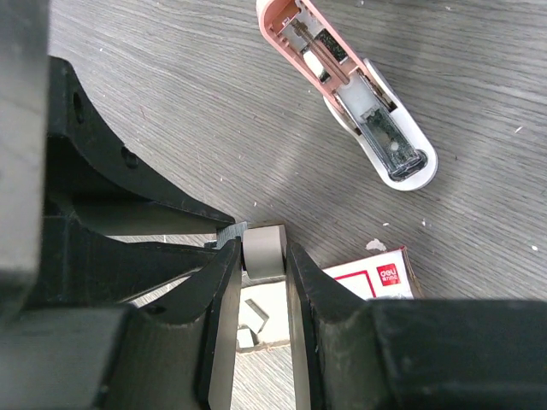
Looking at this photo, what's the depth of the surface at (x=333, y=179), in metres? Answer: Depth: 0.192 metres.
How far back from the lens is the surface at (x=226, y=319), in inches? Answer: Depth: 3.8 inches.
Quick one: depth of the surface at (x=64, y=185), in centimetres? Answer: Around 10.0 centimetres.
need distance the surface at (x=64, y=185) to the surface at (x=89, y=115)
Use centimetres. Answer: 2.4 centimetres or so.
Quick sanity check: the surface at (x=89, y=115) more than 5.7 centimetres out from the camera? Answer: Yes.
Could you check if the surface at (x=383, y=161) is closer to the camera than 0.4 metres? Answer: Yes.
